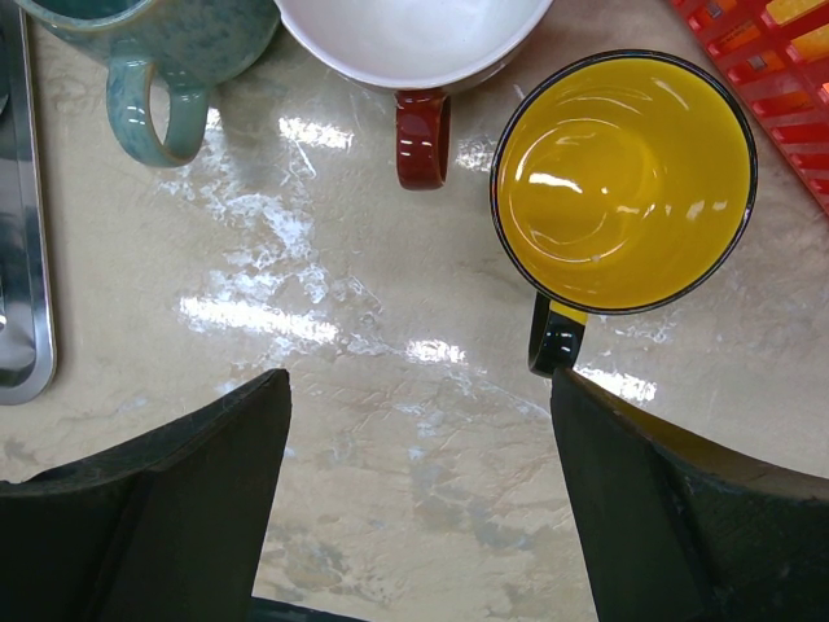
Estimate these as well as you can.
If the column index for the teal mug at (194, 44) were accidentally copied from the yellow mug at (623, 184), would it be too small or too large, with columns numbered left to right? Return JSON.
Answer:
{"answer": "too large"}
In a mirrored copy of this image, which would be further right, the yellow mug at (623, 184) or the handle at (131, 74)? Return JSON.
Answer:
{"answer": "the handle"}
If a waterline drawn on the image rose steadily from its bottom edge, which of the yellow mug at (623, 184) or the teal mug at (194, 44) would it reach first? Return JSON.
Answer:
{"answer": "the yellow mug"}
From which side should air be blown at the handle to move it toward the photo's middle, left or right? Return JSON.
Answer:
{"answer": "left"}
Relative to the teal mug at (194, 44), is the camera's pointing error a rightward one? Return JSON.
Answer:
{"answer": "yes"}
